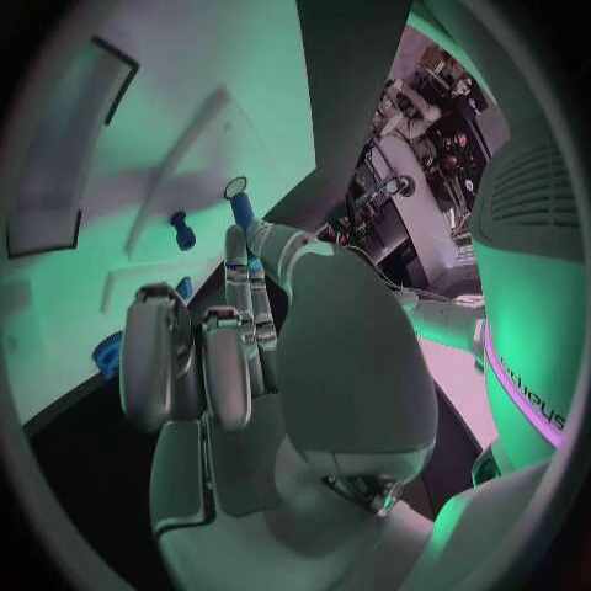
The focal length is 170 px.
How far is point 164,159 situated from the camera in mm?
62

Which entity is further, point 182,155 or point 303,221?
point 303,221

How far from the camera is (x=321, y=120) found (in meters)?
0.124

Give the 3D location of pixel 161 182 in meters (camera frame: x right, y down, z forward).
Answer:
(-0.075, -0.052, 0.070)

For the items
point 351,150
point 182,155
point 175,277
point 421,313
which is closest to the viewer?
point 182,155

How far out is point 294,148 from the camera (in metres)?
0.139

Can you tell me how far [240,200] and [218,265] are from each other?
5.47 inches

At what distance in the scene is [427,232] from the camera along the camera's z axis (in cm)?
206.0

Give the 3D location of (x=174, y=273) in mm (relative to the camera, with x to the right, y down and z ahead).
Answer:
(-128, -18, 154)

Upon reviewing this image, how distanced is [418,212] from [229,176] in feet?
9.756

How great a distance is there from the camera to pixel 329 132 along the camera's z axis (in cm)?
14.9

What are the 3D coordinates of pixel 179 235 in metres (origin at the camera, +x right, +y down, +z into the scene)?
(-0.078, -0.033, 0.097)

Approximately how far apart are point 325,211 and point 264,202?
32.6 centimetres

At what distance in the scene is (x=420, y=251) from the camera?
2247mm

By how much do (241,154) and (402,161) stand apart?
283.0 centimetres

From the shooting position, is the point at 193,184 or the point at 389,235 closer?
the point at 193,184

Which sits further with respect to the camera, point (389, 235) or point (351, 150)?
point (389, 235)

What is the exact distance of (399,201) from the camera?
2112mm

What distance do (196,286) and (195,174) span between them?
0.603 feet

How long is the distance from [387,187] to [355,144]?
1.271 m

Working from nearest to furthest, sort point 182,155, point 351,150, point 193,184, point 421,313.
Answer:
1. point 182,155
2. point 193,184
3. point 351,150
4. point 421,313

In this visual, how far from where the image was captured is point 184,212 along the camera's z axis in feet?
0.328

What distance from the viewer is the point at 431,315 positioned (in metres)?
0.343
